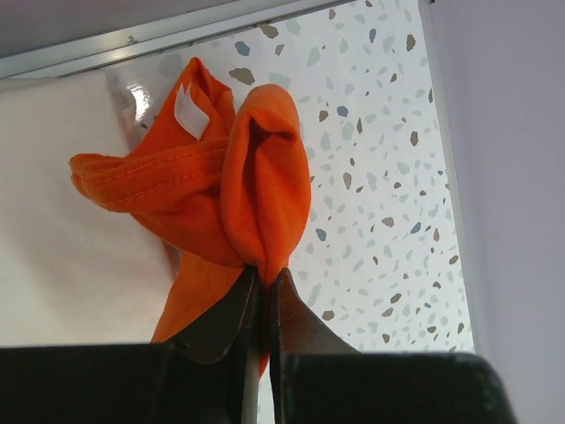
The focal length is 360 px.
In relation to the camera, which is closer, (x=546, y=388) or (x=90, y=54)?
(x=90, y=54)

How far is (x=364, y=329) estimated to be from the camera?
488mm

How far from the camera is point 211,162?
138 mm

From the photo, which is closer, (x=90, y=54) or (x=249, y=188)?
(x=249, y=188)

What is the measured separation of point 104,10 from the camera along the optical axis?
11.57 inches

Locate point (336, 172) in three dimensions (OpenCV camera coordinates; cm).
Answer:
(6.3, -4.7, 42.1)

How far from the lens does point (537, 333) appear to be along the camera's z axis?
50.0 centimetres

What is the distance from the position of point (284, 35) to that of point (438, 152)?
0.865 feet

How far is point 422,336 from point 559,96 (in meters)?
0.366

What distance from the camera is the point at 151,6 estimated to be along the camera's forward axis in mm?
308

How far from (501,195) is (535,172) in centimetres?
5.7

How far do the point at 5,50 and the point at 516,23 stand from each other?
468 millimetres

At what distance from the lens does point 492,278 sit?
53.3 centimetres

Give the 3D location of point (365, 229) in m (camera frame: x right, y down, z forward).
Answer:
(0.106, 0.023, 0.456)

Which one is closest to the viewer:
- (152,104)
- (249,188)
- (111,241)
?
(249,188)

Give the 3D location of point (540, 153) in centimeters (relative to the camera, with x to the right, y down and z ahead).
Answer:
(29.3, -6.6, 39.7)

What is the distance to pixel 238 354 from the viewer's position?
65mm

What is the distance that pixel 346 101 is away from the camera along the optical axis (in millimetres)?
409

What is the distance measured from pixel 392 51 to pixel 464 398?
18.05 inches

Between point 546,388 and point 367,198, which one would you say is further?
point 546,388

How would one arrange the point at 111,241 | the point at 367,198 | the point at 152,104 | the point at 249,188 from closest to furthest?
the point at 249,188, the point at 111,241, the point at 152,104, the point at 367,198

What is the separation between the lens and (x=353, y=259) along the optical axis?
456 mm

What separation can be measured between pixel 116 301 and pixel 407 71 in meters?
0.408
